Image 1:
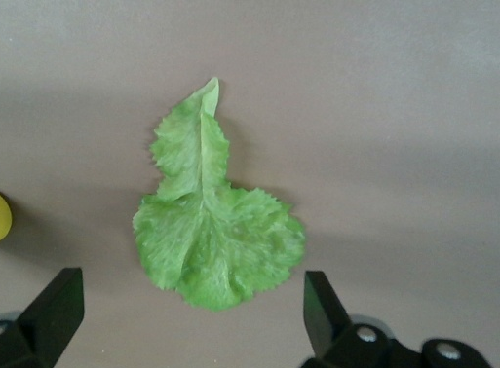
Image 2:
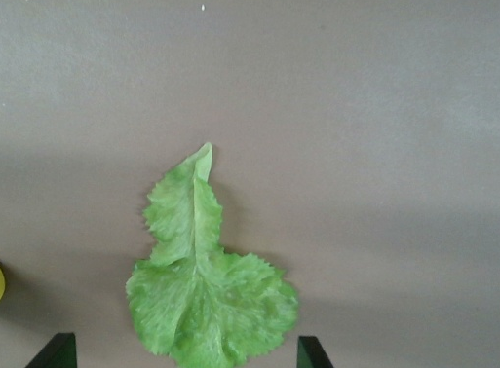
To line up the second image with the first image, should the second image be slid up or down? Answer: up
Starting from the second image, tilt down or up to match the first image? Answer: down
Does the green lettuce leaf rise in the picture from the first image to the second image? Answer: no
